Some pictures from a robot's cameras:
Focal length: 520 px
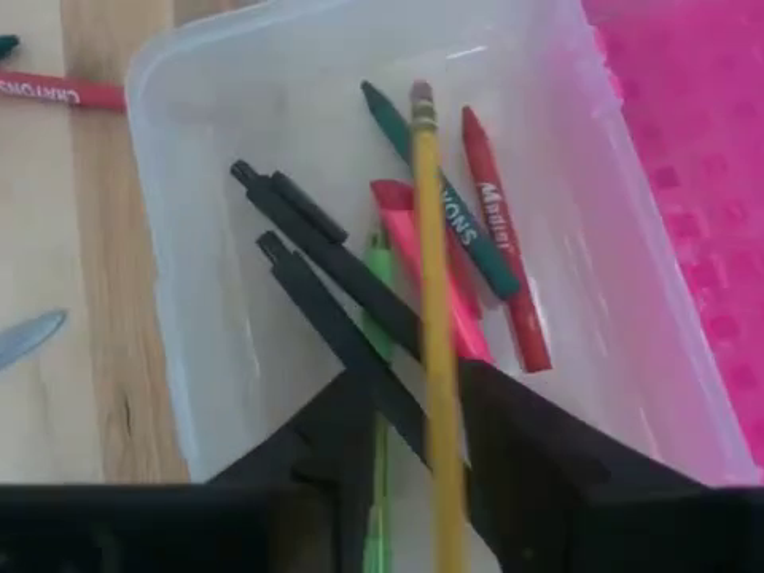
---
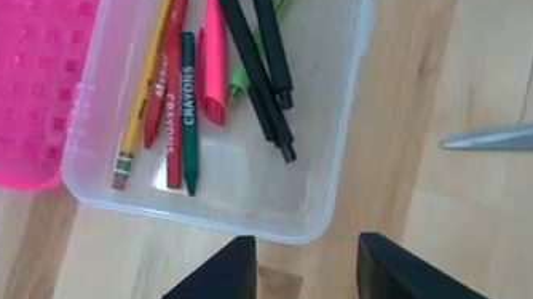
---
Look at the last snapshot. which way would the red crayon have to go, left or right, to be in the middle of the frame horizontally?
right
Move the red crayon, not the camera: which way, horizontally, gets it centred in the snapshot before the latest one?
left
